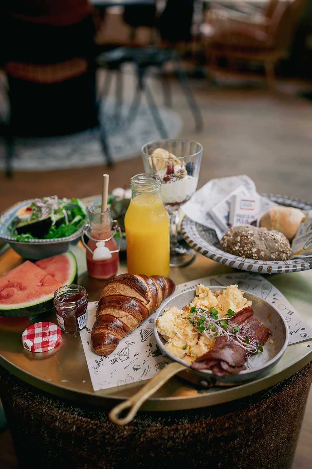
- distant one of the stemmed glass @ 174,183, the croissant @ 126,307: stemmed glass
- distant one of the metal frying pan @ 207,374, the glass juice bottle @ 147,228: glass juice bottle
- the glass juice bottle @ 147,228 span across (inches): 2.4
- the croissant @ 126,307 width estimate (inches): 2.6
- the stemmed glass @ 174,183 aperture needed (inches): 3.1
- direct distance the metal frying pan @ 207,374–the glass juice bottle @ 147,228 (inches): 9.8
